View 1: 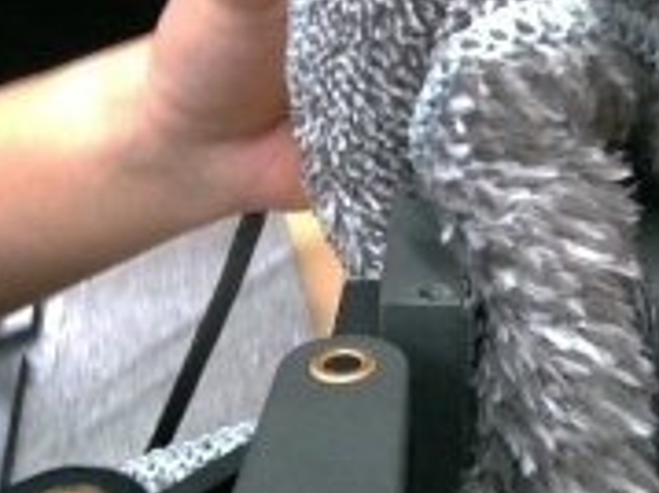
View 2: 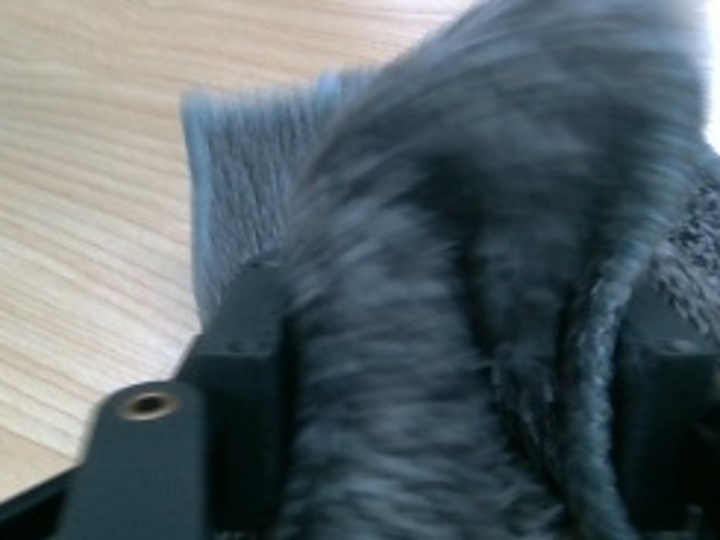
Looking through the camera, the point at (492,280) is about 8.8cm away.
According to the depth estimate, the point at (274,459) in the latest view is 7.8cm from the camera.
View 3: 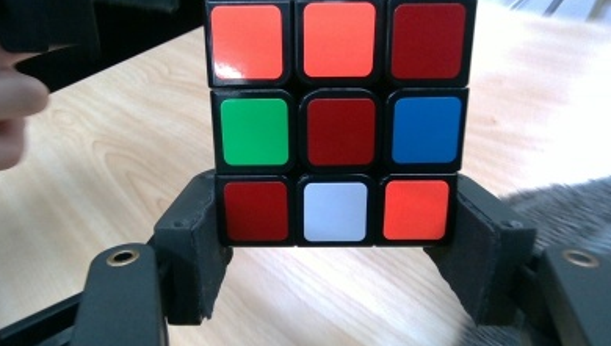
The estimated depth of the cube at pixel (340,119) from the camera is 7.6cm.
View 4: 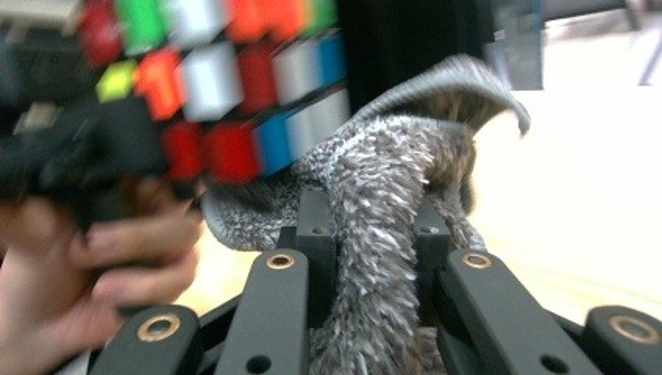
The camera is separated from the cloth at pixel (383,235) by 7.5cm.
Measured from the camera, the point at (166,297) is 17.0cm away.
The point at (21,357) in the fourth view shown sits 16.4cm from the camera.
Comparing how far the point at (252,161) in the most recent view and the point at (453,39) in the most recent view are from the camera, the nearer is the point at (252,161) in the most recent view.
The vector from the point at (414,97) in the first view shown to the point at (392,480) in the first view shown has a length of 4.7cm.
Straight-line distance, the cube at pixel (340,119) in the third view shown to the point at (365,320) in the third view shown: 13.3cm.
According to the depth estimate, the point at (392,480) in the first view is 6.0cm from the camera.
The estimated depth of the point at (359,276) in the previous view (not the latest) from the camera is 19.2cm.
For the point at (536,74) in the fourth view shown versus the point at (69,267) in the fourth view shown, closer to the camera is the point at (69,267) in the fourth view shown.
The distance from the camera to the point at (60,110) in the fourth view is 16.7cm.
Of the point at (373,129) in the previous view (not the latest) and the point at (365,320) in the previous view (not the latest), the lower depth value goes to the point at (373,129) in the previous view (not the latest).
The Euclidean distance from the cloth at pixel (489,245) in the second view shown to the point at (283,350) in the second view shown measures 3.1cm.
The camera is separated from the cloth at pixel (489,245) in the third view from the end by 8.8cm.
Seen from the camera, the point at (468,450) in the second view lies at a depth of 8.4cm.
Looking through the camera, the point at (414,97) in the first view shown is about 9.2cm away.
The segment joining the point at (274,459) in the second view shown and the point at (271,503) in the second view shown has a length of 0.6cm.
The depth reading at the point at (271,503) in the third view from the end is 8.0cm.
